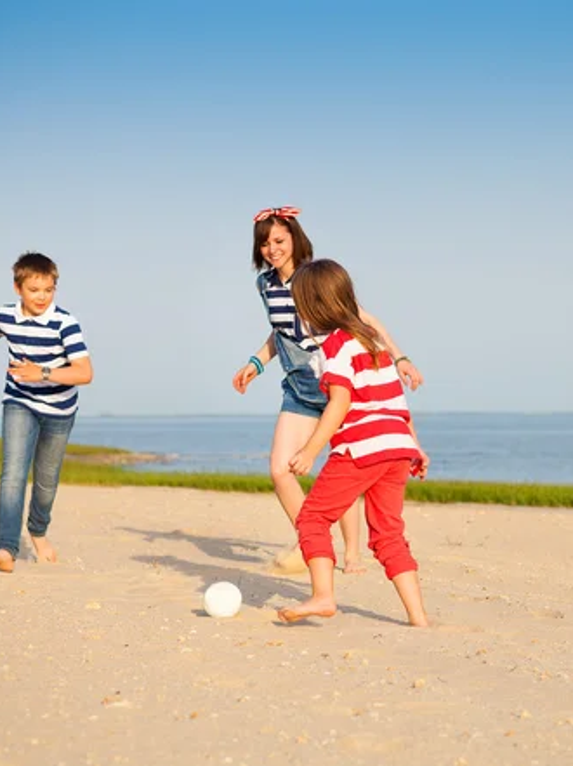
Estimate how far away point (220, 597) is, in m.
5.406
